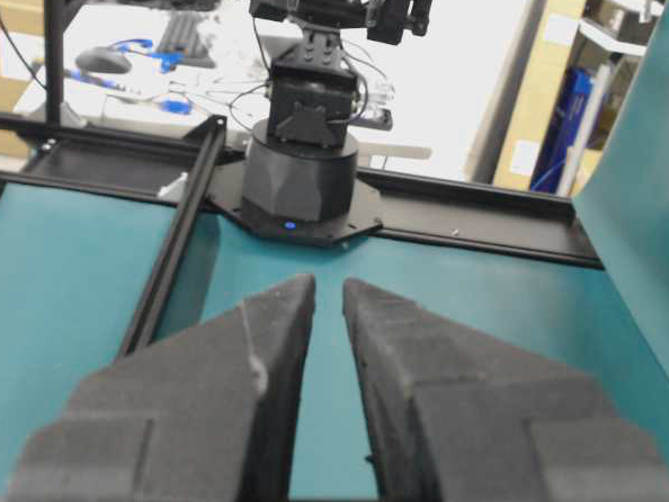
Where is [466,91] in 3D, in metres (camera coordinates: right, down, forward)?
(0.389, -0.469, 2.166)

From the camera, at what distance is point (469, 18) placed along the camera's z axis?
2.065m

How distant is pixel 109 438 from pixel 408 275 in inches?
28.05

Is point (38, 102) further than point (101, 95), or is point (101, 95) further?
point (101, 95)

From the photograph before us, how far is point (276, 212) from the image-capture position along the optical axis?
0.815m

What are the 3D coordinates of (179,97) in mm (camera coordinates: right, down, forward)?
(-287, -285, 1359)

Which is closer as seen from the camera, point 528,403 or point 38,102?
point 528,403

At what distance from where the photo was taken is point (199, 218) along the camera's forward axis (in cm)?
81.4

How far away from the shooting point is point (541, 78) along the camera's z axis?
2143mm

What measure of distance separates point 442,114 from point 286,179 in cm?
145.1

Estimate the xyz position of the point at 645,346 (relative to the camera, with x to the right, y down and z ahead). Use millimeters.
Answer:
(315, 96, 741)

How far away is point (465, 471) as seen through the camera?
7.8cm

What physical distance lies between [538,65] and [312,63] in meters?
1.532

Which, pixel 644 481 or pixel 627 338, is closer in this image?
pixel 644 481

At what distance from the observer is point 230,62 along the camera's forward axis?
5.114 ft

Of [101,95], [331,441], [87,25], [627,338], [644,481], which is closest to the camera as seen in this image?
[644,481]

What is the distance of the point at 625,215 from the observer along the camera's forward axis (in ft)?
2.747

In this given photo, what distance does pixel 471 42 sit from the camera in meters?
2.101

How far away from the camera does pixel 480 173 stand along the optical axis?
7.641 ft

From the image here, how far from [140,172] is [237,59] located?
0.745 m

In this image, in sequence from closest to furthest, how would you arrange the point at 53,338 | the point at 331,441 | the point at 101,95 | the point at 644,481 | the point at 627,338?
the point at 644,481, the point at 331,441, the point at 53,338, the point at 627,338, the point at 101,95

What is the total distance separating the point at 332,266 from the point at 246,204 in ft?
0.450

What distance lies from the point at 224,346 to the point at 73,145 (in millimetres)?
911
